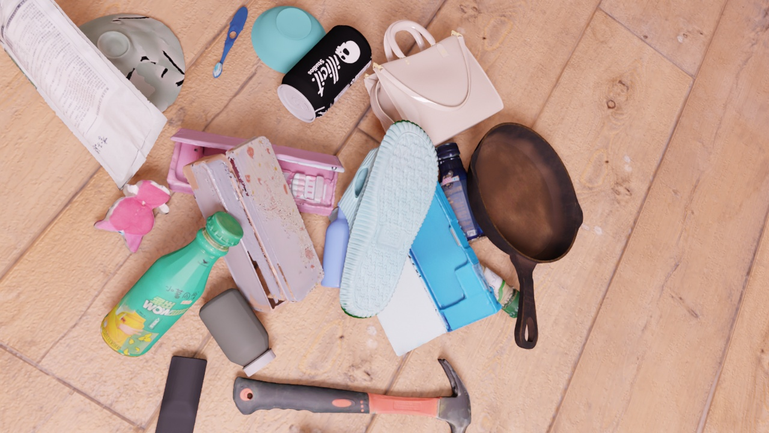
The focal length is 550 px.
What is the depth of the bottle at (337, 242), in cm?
78.5
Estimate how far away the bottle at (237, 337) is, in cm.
72.0
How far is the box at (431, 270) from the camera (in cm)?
82.3
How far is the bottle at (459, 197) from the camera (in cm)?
86.1
